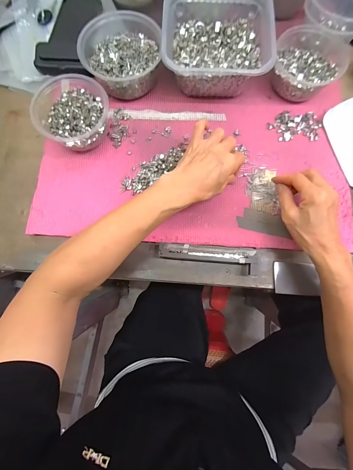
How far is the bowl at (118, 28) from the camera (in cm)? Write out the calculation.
Opposite edges: (121, 10), (121, 99)
Real size: about 15.6 cm
Size in the image = 99 - 10 = 89 px
Focal length: about 230 px
Depth = focal length * real size / size in the image = 230 * 15.6 / 89 = 40.3 cm
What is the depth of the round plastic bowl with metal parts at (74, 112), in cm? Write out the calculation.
Opposite edges: (29, 111), (109, 111)
Real size: about 13.1 cm
Size in the image = 109 - 29 = 80 px
Depth = focal length * real size / size in the image = 230 * 13.1 / 80 = 37.7 cm
